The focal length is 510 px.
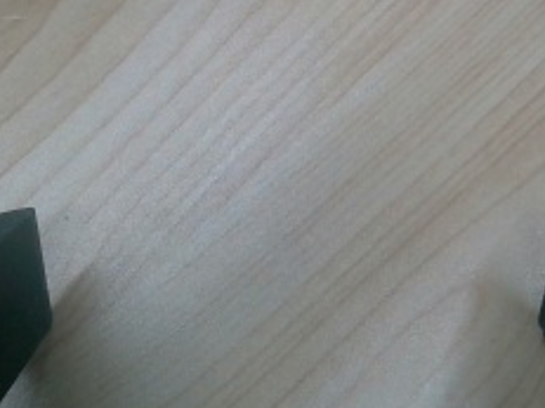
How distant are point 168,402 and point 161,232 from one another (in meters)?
0.045

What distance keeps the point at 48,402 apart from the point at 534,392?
11.4 cm

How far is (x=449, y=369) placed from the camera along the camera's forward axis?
0.419ft

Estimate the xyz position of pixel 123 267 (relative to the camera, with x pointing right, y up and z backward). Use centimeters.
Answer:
(-4.0, -1.7, -13.5)

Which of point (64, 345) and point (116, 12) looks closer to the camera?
point (64, 345)

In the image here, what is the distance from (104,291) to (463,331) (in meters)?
0.093

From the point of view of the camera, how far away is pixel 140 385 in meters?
0.123

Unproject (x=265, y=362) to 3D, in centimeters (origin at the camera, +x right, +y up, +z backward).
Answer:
(-0.2, -4.0, -12.7)

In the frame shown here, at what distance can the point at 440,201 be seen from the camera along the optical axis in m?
0.147

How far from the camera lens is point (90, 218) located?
0.461 feet

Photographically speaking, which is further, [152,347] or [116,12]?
[116,12]

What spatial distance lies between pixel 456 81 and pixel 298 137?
5.5cm

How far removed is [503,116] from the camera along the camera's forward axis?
0.160 m

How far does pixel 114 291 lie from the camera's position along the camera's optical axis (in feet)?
0.435

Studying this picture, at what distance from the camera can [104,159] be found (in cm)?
14.8

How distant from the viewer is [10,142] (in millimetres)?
149

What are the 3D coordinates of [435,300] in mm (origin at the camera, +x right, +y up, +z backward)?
(42, -25, -135)

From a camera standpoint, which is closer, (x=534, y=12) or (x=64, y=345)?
(x=64, y=345)

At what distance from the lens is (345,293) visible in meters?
0.135

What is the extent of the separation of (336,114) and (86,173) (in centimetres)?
7.6

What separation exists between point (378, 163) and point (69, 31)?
4.28 inches
